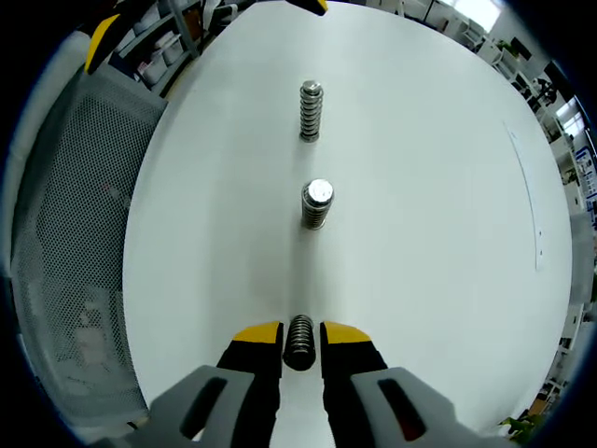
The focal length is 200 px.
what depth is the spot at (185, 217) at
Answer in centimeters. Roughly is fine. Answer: about 15 cm
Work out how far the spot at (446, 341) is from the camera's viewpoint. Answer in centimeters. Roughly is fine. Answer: about 13 cm
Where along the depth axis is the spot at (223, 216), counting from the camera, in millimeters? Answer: about 149 mm
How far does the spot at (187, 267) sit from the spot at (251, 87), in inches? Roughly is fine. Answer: about 8 in
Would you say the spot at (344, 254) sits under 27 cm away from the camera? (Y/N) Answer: Y
